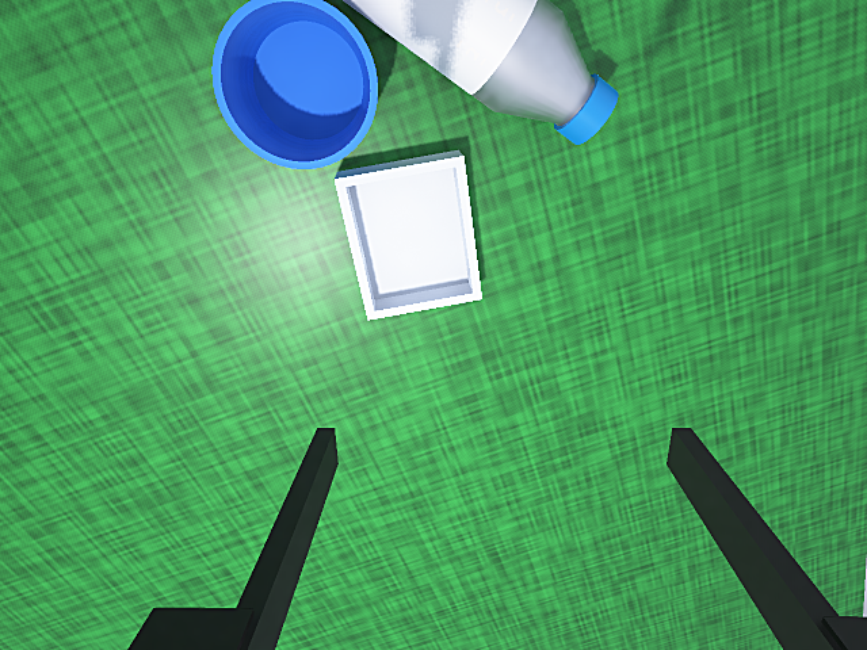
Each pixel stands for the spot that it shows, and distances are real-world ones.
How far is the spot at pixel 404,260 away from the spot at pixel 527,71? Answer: 121 mm
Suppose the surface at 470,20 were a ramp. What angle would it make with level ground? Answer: 9 degrees
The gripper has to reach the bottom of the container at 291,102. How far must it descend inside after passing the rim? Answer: 44 mm
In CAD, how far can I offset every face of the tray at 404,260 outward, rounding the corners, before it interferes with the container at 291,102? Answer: 12 mm
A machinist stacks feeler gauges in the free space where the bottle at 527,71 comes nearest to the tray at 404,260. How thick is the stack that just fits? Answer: 25 mm
